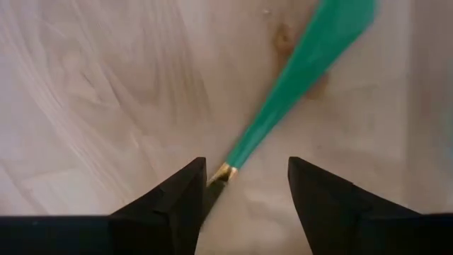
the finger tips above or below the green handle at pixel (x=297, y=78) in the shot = below
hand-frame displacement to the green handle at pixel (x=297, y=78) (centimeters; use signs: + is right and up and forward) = 2.4, 4.1, 1.7
